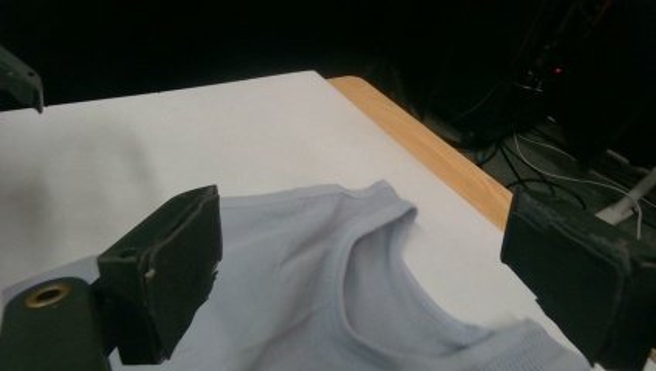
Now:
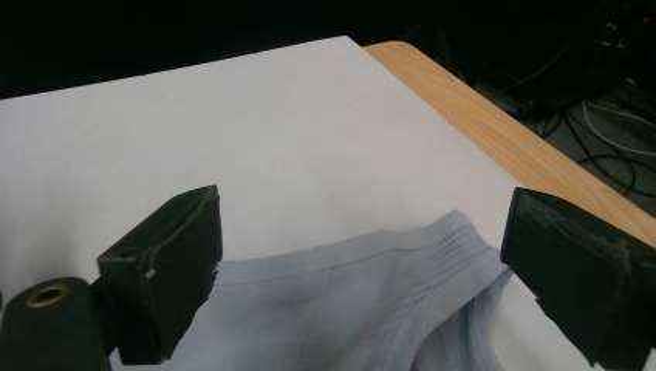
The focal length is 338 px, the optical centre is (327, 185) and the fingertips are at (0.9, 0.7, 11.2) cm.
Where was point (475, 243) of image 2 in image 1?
[393, 195]
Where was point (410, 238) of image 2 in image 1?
[353, 193]
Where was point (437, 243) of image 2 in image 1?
[370, 194]
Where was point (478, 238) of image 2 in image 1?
[395, 194]
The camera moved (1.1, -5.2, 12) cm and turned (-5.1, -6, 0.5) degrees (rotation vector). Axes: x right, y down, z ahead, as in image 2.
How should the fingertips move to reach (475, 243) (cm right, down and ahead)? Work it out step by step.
In image 1: (393, 195)
Lens distortion: small
With the camera's turn undone = (393, 195) rotated by (5.1, 6, -0.5) degrees = (431, 164)
Disparity in y = 164 - 243 = -79 px
Pixels from centre = 164 - 185 = -21 px
Depth = (focal length * move down - pixels from centre * move ahead) / disparity = (338 * (-5.2) - (-21) * 12) / (-79) = (-1757.6 - (-252)) / (-79) = -1505.6 / (-79) = 19.1 cm
Right of the camera = (x - centre x) * depth / focal length = (475 - 327) * 19.1 / 338 = 8.4 cm
Down from the camera = (y - centre y) * depth / focal length = (243 - 185) * 19.1 / 338 = 3.3 cm
Offset = (right, down, depth) - fingertips = (8.4, 3.3, 19.1) - (0.9, 0.7, 11.2) = (7.5, 2.6, 7.9) cm
Between the fingers? no
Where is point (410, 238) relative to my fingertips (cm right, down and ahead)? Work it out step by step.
In image 1: (353, 193)
Lens distortion: small
With the camera's turn undone = (353, 193) rotated by (5.1, 6, -0.5) degrees = (389, 162)
Disparity in y = 162 - 238 = -76 px
Pixels from centre = 162 - 185 = -23 px
Depth = (focal length * move down - pixels from centre * move ahead) / disparity = (338 * (-5.2) - (-23) * 12) / (-76) = (-1757.6 - (-276)) / (-76) = -1481.6 / (-76) = 19.5 cm
Right of the camera = (x - centre x) * depth / focal length = (410 - 327) * 19.5 / 338 = 4.8 cm
Down from the camera = (y - centre y) * depth / focal length = (238 - 185) * 19.5 / 338 = 3.1 cm
Offset = (right, down, depth) - fingertips = (4.8, 3.1, 19.5) - (0.9, 0.7, 11.2) = (3.9, 2.4, 8.3) cm
Between the fingers? no
